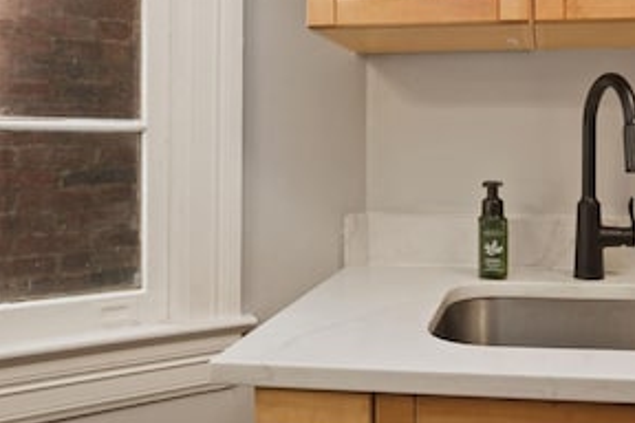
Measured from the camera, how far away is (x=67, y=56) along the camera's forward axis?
130 centimetres

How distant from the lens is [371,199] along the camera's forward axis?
1.53 m

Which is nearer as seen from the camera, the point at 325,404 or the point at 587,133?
the point at 325,404

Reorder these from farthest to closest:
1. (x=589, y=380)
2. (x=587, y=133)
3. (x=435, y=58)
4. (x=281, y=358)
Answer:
(x=435, y=58)
(x=587, y=133)
(x=281, y=358)
(x=589, y=380)

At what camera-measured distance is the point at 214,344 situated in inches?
53.9

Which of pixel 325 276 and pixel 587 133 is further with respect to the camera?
pixel 325 276

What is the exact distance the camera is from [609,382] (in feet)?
2.31

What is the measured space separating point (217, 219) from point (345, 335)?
51cm

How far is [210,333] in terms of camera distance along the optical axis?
53.6 inches

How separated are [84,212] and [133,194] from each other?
86mm

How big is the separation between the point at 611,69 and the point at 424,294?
25.3 inches

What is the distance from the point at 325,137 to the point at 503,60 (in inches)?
16.8

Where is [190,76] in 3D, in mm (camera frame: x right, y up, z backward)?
(-230, 262, -1333)

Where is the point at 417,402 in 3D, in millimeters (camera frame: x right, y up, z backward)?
(124, -227, -800)

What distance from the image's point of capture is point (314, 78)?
1.44 m

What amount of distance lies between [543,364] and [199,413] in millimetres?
808

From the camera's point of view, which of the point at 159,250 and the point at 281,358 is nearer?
the point at 281,358

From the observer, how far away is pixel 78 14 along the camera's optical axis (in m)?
1.30

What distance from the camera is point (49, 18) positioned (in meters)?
1.29

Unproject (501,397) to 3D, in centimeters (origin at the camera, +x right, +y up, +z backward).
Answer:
(22, -22, -76)

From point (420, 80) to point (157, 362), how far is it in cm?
78

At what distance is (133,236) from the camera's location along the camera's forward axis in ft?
4.46

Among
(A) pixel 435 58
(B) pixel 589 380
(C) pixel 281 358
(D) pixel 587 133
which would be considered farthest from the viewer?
(A) pixel 435 58
